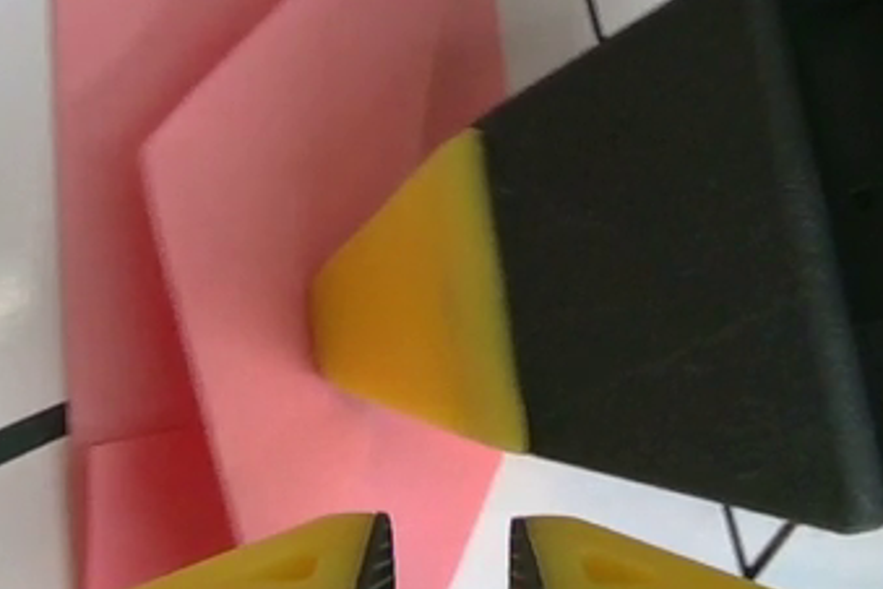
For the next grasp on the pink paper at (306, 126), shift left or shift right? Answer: Left
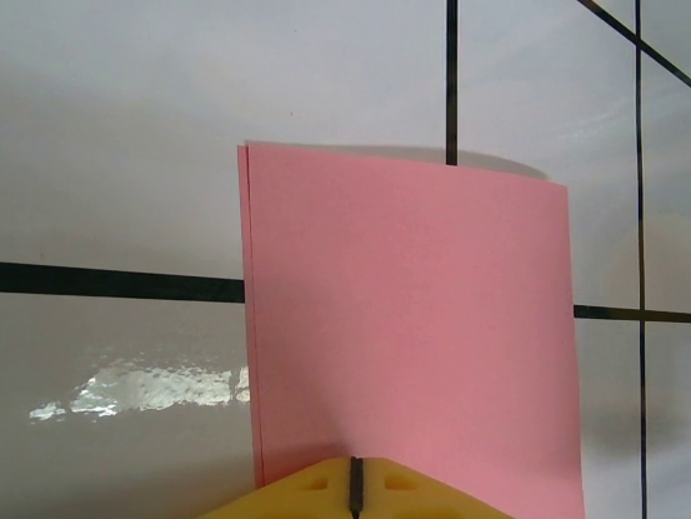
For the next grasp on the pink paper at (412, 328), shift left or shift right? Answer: Right
